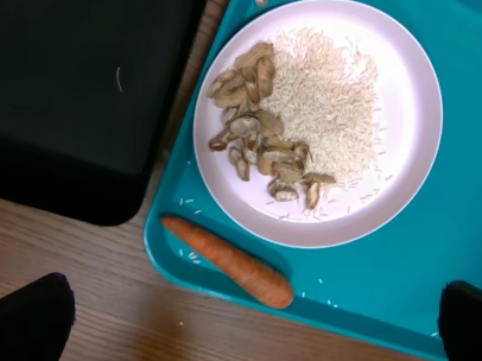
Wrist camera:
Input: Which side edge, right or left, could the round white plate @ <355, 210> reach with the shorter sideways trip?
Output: right
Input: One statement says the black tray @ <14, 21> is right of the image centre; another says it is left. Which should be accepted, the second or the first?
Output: the second
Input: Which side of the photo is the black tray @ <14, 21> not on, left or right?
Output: right
